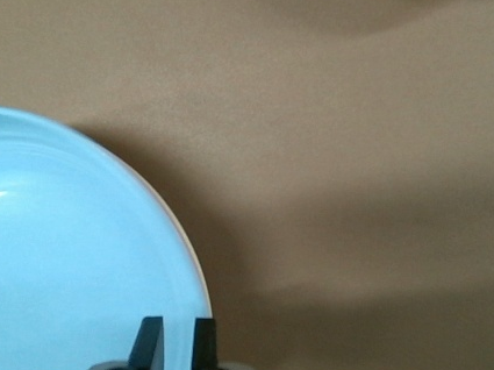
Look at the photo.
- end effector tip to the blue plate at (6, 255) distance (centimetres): 11.2
